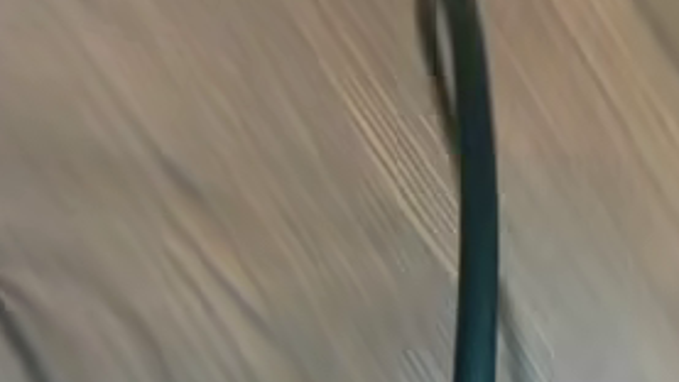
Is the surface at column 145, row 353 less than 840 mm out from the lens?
Yes.

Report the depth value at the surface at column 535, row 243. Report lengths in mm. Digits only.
391

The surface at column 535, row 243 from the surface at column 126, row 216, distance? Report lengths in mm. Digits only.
193

